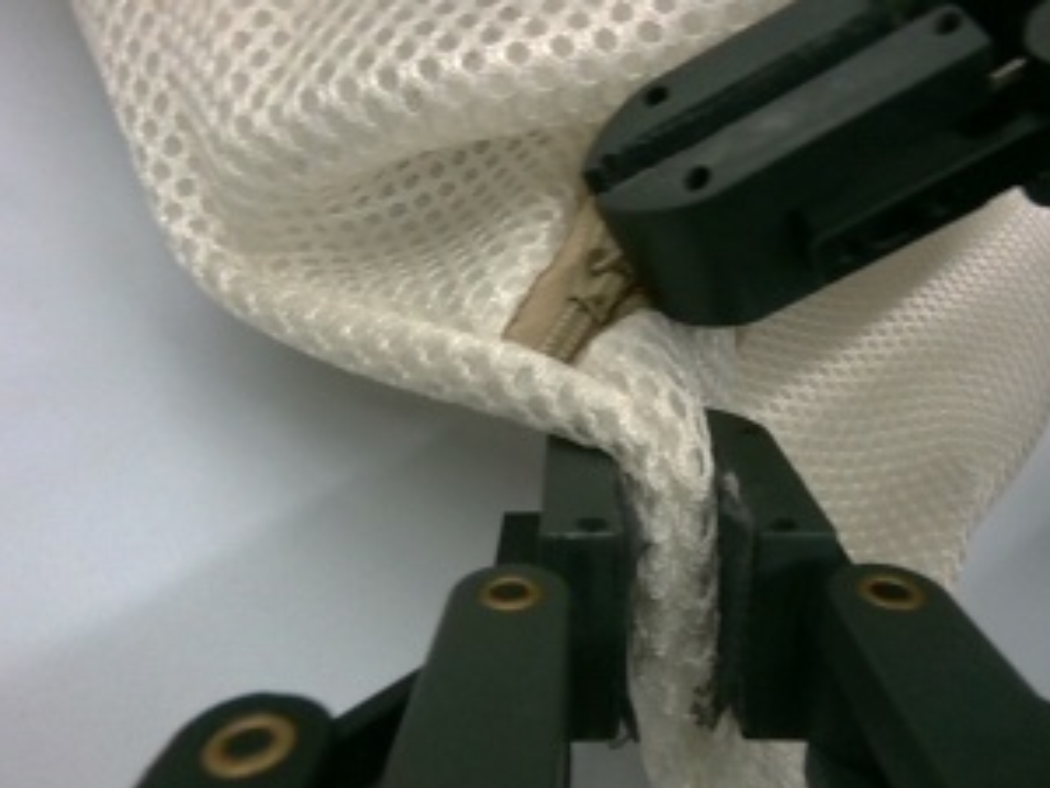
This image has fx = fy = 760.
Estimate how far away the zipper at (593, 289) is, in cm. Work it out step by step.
Actual size ≈ 1.0 cm
Opposite edges: (551, 266), (627, 308)
Apparent size = √((627 − 551)² + (308 − 266)²) = 87 px
Distance = focal length × actual size ÷ apparent size = 760 × 1.0 ÷ 87 = 8.7 cm
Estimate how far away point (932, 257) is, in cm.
17.1
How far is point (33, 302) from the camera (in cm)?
12.6
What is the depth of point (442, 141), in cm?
8.6
